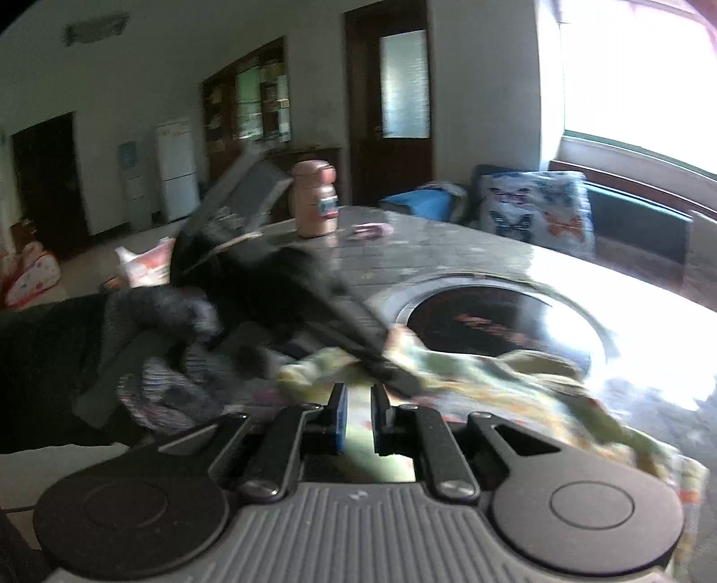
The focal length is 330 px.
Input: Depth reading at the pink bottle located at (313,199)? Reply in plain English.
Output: It's roughly 0.64m from the lens.
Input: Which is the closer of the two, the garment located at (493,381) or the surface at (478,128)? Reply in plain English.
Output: The garment located at (493,381) is closest.
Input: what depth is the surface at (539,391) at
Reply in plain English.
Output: It's about 0.23m away.
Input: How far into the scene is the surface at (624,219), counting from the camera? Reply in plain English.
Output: The depth is 1.31m.
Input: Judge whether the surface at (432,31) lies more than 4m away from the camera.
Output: No.
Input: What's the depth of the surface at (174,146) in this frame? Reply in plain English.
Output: Around 3.65m.
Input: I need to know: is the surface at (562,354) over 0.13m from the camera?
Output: Yes.
